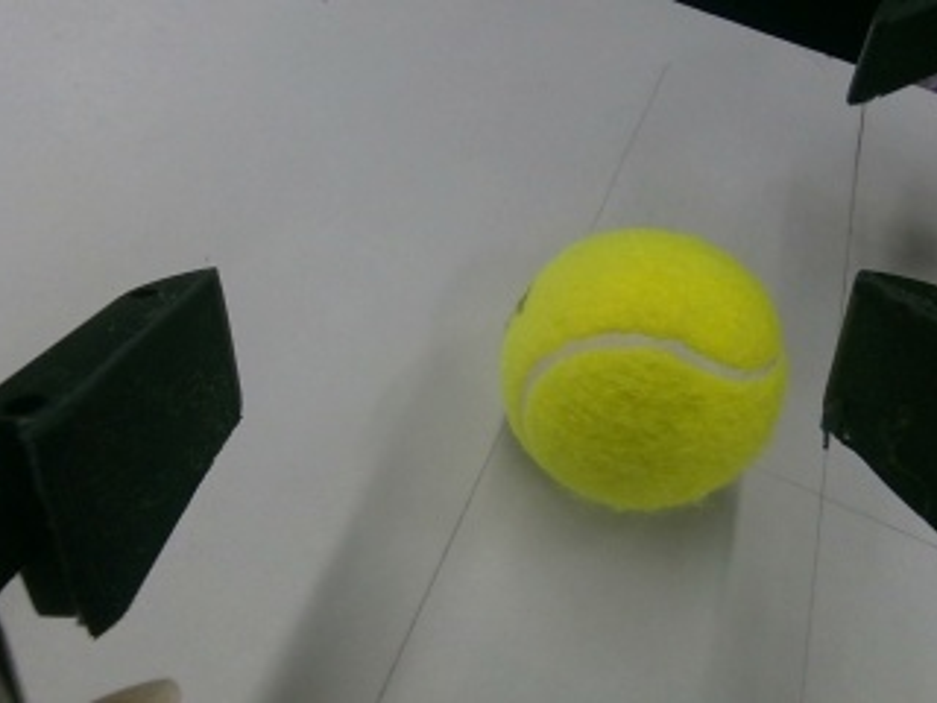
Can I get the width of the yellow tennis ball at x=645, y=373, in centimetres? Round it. I'd estimate 6 cm.
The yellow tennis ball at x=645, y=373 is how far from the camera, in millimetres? 124 mm, roughly.
